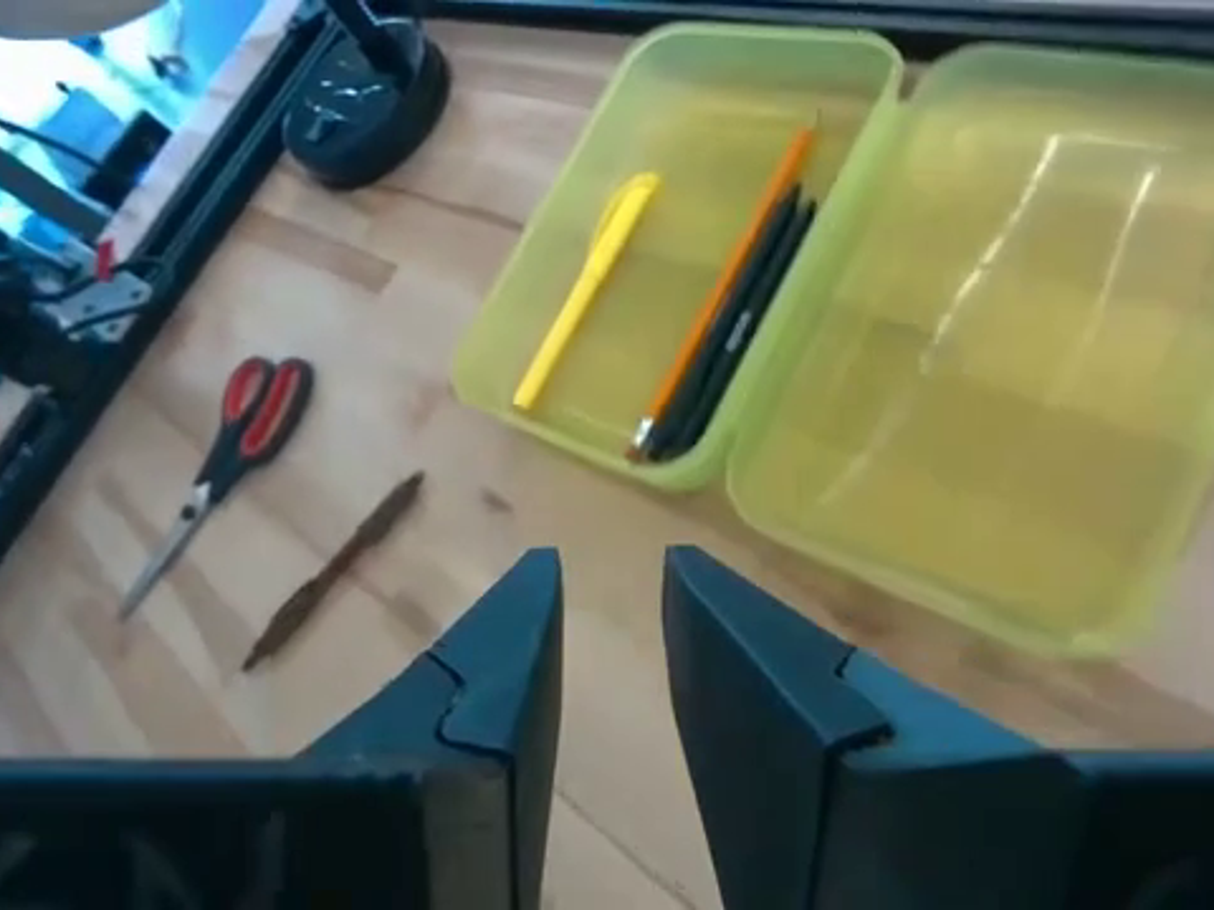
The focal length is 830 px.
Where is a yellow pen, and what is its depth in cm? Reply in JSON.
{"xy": [580, 294], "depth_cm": 40.4}
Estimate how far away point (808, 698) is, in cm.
6.7
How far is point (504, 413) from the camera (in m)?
0.397
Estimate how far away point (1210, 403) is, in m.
0.267
